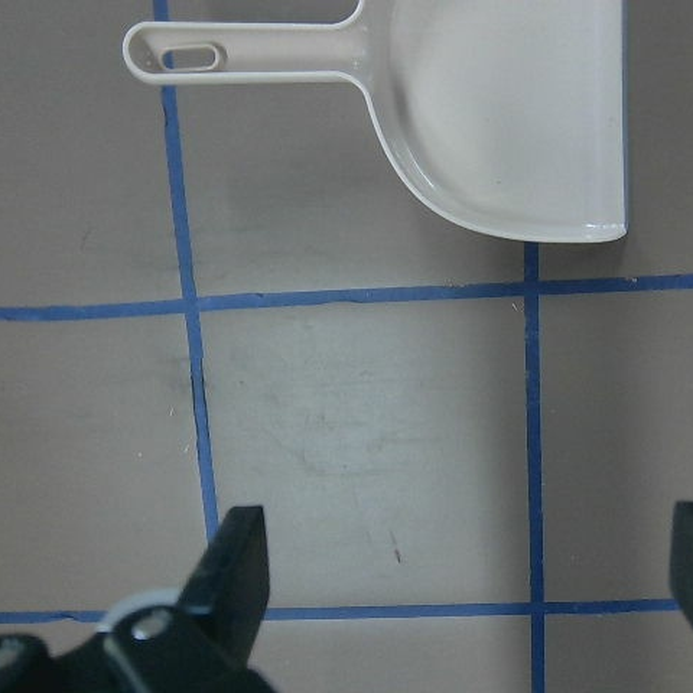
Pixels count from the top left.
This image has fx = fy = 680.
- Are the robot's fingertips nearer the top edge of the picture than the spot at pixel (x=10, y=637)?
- Yes
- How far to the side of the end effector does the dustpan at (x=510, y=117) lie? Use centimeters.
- Right by 4.0 cm
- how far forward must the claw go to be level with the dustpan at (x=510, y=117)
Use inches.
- 12.3 in
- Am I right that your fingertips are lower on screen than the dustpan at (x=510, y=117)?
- Yes
